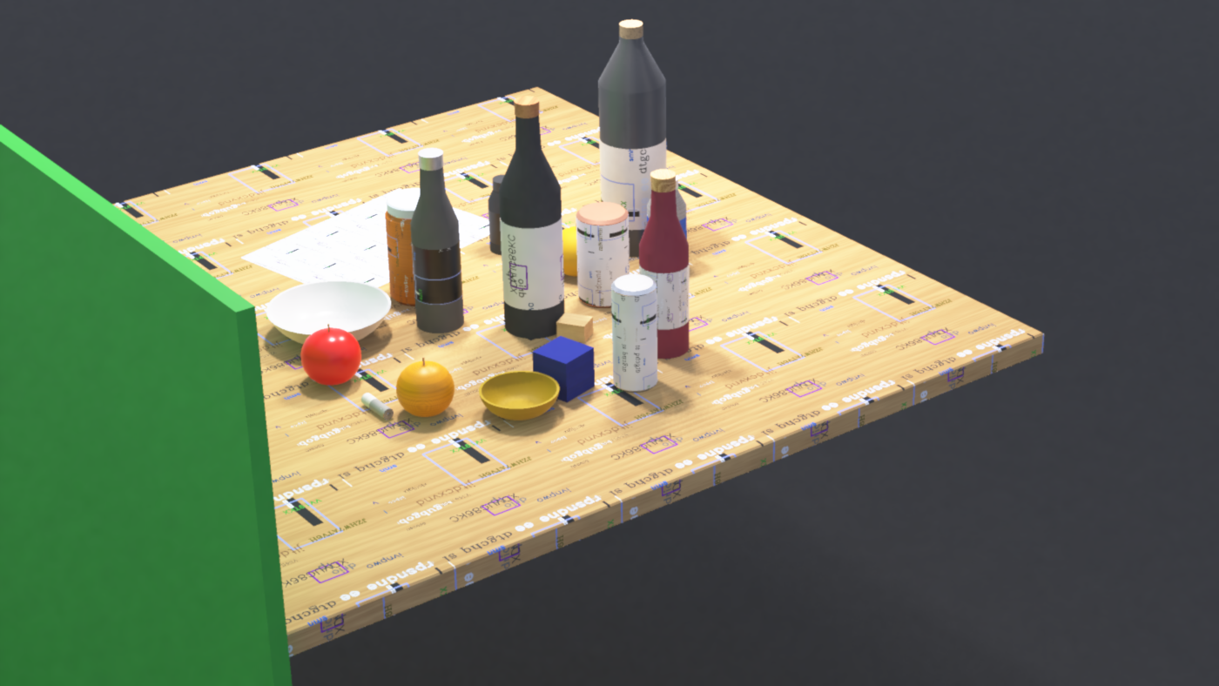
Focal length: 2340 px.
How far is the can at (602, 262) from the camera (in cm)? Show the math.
Real size ≈ 13.4 cm
Endpoints: (602, 202), (602, 307)
Size in pixels = 307 − 202 = 105 px
Depth = focal length × real size / size in pixels = 2340 × 13.4 / 105 = 298.6 cm
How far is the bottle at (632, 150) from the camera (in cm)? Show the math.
Real size ≈ 31.9 cm
Endpoints: (631, 20), (633, 257)
Size in pixels = √((633 − 631)² + (257 − 20)²) = 237 px
Depth = focal length × real size / size in pixels = 2340 × 31.9 / 237 = 315.0 cm
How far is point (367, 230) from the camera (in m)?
3.207
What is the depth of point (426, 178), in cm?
284.6
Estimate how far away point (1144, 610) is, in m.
3.781
